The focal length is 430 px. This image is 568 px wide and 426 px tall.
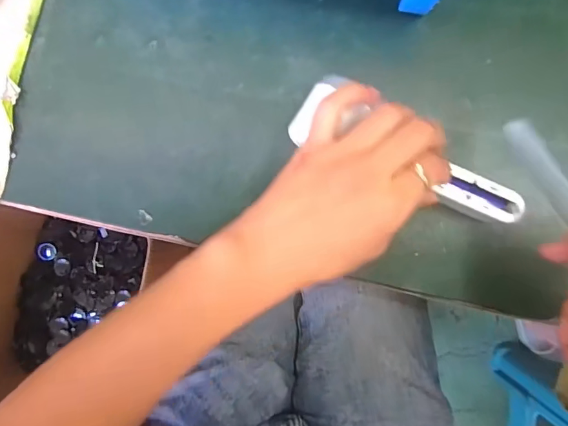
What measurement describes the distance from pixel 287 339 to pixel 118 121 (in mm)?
300

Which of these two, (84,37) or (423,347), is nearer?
(84,37)

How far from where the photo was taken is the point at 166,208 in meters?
0.357

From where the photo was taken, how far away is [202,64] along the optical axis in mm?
358

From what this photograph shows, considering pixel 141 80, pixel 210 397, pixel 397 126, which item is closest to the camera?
pixel 397 126

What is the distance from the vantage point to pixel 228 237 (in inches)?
10.90

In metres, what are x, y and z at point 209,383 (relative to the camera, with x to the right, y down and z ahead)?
(-0.079, 0.171, 0.457)

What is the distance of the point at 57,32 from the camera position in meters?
0.357

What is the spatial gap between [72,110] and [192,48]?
0.390ft

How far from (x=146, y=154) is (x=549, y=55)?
34.2 centimetres

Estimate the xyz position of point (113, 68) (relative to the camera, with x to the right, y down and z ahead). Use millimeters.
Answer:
(-151, -128, 356)

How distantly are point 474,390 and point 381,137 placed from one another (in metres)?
0.983

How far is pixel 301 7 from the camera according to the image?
14.07 inches

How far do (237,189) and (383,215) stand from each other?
0.479 ft

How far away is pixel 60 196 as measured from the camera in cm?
36.0

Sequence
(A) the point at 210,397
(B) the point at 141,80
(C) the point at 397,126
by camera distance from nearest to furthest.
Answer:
(C) the point at 397,126, (B) the point at 141,80, (A) the point at 210,397

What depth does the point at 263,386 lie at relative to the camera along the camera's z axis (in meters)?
0.460

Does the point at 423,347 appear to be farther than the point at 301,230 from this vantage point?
Yes

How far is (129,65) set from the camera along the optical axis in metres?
0.356

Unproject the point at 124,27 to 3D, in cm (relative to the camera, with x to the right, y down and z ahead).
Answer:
(-14.3, -16.5, 35.8)

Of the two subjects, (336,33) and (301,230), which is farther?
(336,33)

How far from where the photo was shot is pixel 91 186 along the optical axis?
1.183ft

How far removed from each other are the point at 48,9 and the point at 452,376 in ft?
3.562
